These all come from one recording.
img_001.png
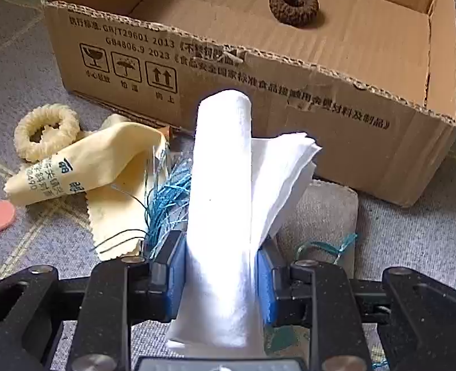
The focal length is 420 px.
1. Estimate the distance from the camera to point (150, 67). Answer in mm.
Around 234mm.
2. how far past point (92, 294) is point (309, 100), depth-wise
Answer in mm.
Around 125mm.
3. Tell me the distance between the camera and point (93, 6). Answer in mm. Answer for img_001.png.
Around 274mm.
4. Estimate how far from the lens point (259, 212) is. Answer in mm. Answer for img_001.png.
Around 134mm.
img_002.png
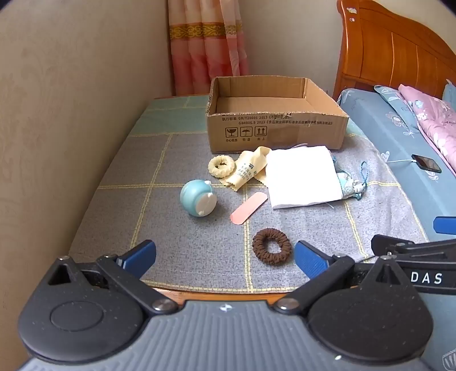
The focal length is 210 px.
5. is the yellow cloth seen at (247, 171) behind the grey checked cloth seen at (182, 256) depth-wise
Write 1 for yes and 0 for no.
1
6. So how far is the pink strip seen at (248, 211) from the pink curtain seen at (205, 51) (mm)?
Around 759mm.
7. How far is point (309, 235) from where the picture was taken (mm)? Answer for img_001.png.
Around 215mm.
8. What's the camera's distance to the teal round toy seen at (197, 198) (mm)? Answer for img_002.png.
Around 252mm.
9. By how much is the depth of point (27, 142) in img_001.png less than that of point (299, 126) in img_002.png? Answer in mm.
86mm.
